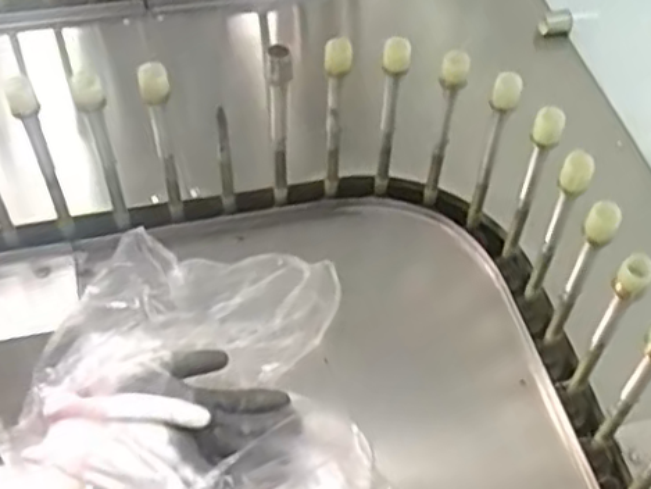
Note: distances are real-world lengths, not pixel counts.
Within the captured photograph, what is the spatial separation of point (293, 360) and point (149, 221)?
199mm

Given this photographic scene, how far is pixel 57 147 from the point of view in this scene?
1.125 meters

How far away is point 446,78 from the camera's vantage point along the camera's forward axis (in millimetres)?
706

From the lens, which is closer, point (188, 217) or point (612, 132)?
point (188, 217)

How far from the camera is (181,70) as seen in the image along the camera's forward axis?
3.511 ft

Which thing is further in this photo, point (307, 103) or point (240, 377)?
point (307, 103)

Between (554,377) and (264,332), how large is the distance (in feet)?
0.870

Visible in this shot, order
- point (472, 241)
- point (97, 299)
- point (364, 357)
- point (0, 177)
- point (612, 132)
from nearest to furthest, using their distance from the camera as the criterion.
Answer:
point (97, 299)
point (472, 241)
point (612, 132)
point (364, 357)
point (0, 177)

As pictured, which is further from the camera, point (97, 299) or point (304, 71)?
point (304, 71)

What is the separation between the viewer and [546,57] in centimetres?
104.6

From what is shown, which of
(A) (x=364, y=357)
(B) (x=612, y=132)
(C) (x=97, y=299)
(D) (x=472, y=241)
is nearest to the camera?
(C) (x=97, y=299)

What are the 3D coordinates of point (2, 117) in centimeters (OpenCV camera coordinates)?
(-40.9, -16.1, 108.0)

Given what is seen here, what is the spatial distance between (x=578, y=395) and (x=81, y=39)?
706 mm

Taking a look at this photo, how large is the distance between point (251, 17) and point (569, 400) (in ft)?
2.022

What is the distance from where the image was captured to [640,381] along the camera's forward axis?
0.581 m

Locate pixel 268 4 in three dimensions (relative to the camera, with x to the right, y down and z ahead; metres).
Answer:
(-0.071, -0.300, 1.051)

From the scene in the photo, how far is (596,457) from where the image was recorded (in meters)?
0.686

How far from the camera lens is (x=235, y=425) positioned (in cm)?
67.3

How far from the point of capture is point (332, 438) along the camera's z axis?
675 mm

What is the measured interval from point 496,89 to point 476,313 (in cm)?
31.6

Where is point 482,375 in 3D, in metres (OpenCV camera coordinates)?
(0.165, 0.138, 0.875)

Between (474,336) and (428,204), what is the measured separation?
0.177m

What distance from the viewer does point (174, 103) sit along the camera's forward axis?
108.9 centimetres
